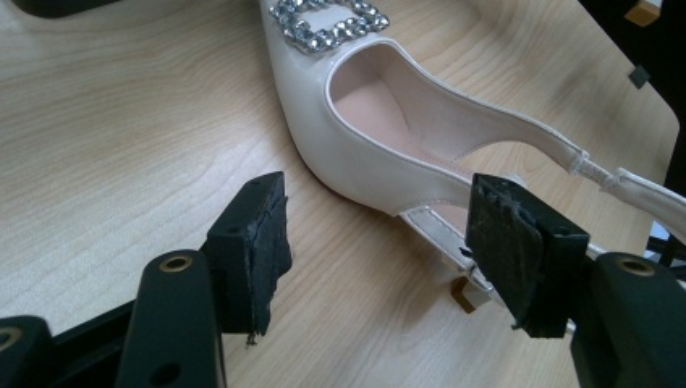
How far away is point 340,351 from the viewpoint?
0.161 metres

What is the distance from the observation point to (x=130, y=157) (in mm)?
153

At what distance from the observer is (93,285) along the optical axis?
0.132 metres

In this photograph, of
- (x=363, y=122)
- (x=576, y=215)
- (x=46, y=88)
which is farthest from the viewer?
(x=576, y=215)

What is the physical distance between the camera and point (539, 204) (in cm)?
8.2

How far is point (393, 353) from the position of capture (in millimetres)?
171

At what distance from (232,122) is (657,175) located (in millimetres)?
415

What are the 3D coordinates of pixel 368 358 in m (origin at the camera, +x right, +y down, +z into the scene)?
(0.012, 0.077, 0.165)

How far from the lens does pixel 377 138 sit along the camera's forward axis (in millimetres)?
210

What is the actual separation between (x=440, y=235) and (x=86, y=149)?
148 mm

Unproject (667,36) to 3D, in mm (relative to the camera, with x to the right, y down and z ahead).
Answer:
(393, -192, 424)

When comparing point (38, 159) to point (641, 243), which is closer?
point (38, 159)

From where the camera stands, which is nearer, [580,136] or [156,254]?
[156,254]

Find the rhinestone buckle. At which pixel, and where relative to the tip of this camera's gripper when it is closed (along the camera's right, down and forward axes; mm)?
(327, 23), offset (-18, -87, 63)

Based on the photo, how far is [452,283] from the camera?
0.201 meters

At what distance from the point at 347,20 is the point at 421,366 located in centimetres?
17.9

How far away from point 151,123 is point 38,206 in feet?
0.180

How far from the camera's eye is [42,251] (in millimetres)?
129
